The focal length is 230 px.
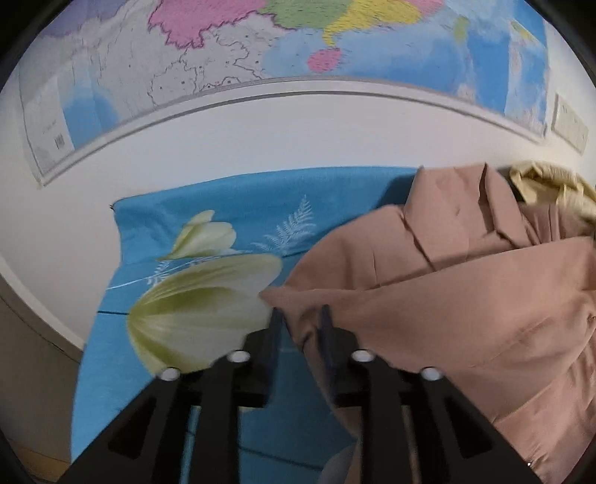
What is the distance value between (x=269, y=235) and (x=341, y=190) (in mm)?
103

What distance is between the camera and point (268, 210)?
0.268 m

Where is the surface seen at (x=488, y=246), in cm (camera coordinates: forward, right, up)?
(21.6, 23.9, 1.0)

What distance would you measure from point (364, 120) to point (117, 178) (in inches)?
12.38

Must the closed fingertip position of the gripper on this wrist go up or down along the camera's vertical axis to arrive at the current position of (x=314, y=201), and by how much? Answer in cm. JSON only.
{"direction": "up", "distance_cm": 9.7}

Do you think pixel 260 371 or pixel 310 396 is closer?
pixel 260 371

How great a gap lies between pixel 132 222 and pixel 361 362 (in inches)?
12.48

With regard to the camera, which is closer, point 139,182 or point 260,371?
point 260,371

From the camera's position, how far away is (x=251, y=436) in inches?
4.56

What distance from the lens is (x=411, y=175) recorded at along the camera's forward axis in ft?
0.824

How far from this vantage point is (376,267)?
187 millimetres

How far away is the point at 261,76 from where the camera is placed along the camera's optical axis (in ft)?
0.568

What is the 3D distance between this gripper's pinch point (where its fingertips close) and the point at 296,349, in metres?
0.046

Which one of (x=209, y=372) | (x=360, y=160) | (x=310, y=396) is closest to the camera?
(x=209, y=372)

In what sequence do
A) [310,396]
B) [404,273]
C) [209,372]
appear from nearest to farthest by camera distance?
[209,372]
[310,396]
[404,273]

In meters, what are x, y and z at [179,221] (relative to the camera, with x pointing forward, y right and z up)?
(0.265, -0.155, 0.043)

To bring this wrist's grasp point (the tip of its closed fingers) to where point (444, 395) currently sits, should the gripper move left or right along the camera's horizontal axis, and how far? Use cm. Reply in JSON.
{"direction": "right", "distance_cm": 4.8}

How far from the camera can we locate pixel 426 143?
0.230 m

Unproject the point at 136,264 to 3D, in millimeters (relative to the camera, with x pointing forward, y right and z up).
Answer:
(249, -217, -13)

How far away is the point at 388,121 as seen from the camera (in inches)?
8.39

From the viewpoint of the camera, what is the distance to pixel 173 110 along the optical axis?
7.10 inches

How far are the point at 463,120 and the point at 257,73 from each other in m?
0.255

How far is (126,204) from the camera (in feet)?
0.776

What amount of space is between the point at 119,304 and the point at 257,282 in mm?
170

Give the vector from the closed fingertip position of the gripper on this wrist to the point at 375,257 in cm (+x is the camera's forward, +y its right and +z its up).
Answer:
(6.3, 6.7, 3.3)

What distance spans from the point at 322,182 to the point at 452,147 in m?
0.188

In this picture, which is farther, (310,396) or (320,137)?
(320,137)
